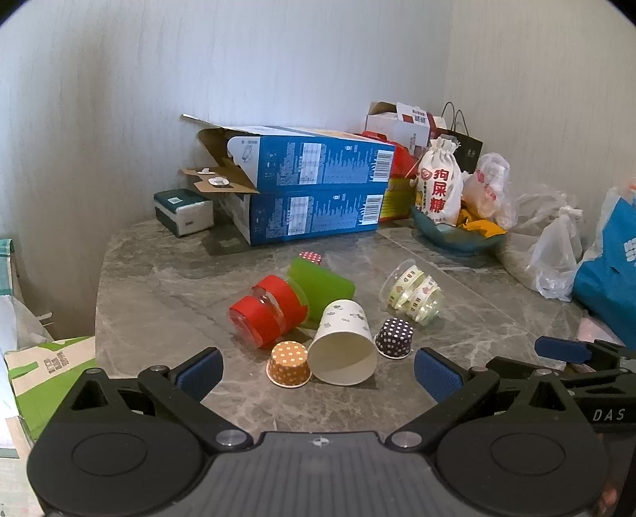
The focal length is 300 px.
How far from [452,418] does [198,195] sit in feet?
2.047

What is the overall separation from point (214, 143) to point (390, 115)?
501 millimetres

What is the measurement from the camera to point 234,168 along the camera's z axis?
57.3 cm

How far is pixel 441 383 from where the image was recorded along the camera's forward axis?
11.0 cm

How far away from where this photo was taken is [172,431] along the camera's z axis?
0.057 m

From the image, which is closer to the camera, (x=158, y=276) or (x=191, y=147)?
(x=158, y=276)

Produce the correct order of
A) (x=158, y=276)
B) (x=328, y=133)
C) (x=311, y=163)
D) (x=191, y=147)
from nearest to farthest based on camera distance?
1. (x=158, y=276)
2. (x=311, y=163)
3. (x=191, y=147)
4. (x=328, y=133)

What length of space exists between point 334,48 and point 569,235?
0.781 metres

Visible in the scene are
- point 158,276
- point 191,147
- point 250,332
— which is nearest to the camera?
point 250,332

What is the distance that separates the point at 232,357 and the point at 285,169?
0.323 metres

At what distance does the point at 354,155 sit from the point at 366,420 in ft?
1.539

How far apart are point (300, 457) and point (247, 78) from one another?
749 mm

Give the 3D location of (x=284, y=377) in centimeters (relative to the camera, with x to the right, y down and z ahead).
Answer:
(-3.4, 9.5, 28.5)

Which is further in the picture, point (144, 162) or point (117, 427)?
point (144, 162)

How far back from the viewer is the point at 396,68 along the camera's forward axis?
75.1cm

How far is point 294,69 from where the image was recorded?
611mm

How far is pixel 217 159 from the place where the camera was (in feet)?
2.070

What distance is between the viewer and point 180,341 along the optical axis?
32.0 cm

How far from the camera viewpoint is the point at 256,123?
64.7 centimetres

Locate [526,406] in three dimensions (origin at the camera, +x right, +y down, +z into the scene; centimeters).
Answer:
(5.8, 3.5, 6.2)

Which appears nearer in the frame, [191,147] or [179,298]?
[179,298]

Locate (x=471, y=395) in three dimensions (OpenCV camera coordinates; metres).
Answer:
(0.045, 0.034, 0.075)

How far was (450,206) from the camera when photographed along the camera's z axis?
566mm
